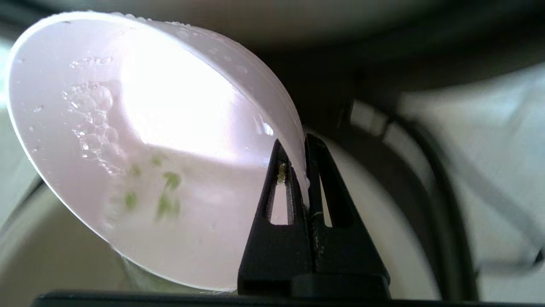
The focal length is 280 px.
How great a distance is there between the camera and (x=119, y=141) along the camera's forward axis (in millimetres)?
188

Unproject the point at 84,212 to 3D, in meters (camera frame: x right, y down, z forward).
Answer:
(-0.118, 0.037, 0.170)

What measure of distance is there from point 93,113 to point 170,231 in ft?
0.306

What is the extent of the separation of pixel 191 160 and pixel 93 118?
0.067 m

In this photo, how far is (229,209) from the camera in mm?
192

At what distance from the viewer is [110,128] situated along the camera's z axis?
0.599ft

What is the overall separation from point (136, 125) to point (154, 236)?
7.8 cm

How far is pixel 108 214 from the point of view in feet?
0.595

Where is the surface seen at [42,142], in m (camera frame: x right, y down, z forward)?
(-0.132, -0.006, 0.155)

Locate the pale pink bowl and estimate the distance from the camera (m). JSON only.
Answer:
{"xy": [141, 141], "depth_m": 0.195}

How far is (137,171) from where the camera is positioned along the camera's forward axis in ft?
0.651

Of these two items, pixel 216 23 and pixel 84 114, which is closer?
pixel 84 114

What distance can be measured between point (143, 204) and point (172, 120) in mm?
66

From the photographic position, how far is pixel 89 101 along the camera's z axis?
166 mm

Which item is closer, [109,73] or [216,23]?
[109,73]

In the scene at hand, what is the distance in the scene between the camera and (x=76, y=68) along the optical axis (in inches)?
5.72

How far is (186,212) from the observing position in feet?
0.659
